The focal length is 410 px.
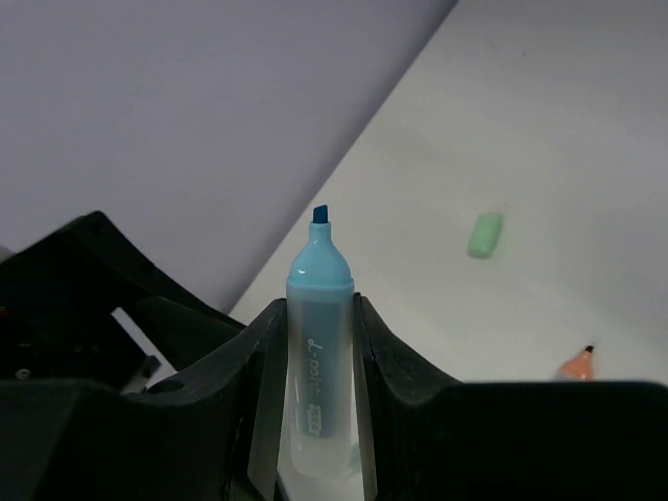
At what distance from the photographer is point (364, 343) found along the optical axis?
100mm

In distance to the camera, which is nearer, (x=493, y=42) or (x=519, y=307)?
(x=519, y=307)

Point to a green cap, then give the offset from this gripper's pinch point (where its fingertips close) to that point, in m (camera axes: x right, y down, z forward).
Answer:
(485, 234), offset (0.150, -0.038, 0.248)

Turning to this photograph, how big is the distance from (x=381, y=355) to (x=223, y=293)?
0.635 meters

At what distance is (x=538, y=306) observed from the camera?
352 mm

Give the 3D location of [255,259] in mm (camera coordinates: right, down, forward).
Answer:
(-134, 10, 684)

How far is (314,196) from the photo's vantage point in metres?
0.675

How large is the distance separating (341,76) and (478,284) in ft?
1.213

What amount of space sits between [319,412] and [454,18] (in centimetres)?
62.8

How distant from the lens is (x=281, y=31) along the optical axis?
1.741ft

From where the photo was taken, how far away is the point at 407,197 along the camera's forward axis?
1.675ft

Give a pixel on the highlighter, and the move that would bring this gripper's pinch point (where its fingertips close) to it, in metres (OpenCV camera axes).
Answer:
(318, 343), offset (-0.001, 0.012, -0.005)

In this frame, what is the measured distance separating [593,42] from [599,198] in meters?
0.193

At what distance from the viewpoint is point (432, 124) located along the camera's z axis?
0.535 metres

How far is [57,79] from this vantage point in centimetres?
45.5

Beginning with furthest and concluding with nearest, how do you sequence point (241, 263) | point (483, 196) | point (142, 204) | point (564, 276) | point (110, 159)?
point (241, 263) → point (142, 204) → point (110, 159) → point (483, 196) → point (564, 276)

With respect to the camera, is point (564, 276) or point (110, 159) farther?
point (110, 159)

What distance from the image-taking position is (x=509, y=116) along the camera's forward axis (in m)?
0.458

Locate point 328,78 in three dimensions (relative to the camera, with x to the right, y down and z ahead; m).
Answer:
(-0.011, -0.250, 0.588)
